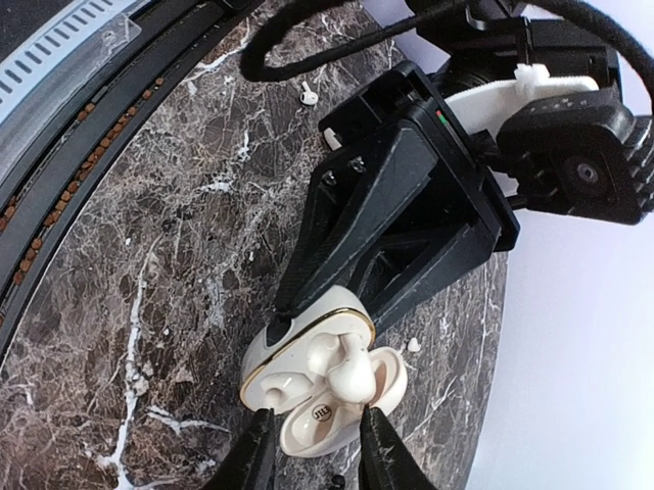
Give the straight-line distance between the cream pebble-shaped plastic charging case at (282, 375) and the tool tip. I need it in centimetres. 2.2 centimetres
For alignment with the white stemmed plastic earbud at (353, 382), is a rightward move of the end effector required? yes
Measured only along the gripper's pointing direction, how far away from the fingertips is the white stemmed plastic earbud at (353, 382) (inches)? 0.4 inches
